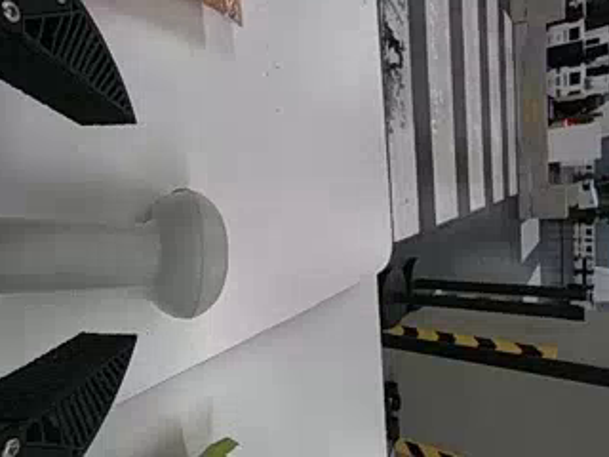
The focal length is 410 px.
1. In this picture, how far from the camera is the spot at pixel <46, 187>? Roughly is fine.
About 0.20m.
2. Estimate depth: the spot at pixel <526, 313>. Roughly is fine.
That's 1.91m.
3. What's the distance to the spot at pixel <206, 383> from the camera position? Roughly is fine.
I'd estimate 0.35m.
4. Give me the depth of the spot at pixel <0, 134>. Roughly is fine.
The depth is 0.19m.
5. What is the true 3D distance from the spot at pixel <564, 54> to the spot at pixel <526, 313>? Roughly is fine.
I'd say 7.58m.
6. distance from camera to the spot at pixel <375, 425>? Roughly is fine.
Looks like 0.61m.
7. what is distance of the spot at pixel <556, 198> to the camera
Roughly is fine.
Approximately 5.88m.
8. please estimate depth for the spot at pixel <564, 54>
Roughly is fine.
Roughly 7.57m.
